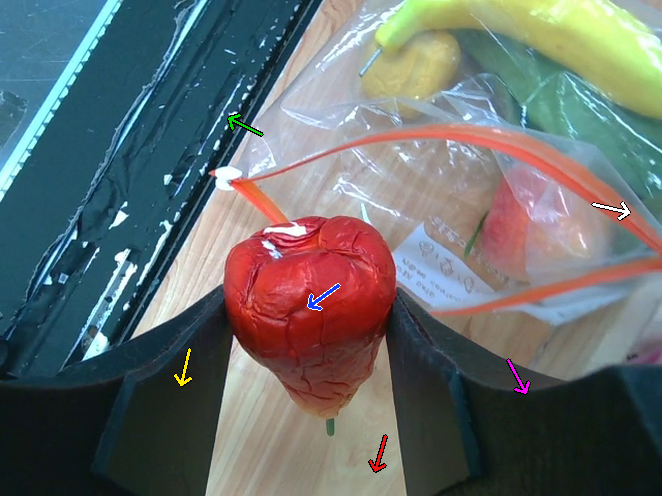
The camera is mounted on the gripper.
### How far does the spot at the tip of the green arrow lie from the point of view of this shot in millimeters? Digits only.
291

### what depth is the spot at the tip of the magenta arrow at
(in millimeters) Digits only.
45

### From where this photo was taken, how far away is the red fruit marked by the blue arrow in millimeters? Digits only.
111

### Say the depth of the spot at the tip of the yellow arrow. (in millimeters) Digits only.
91

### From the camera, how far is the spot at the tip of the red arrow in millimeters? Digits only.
264

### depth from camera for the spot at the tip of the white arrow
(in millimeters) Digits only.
155

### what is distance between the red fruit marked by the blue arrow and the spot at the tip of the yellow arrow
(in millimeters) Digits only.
38

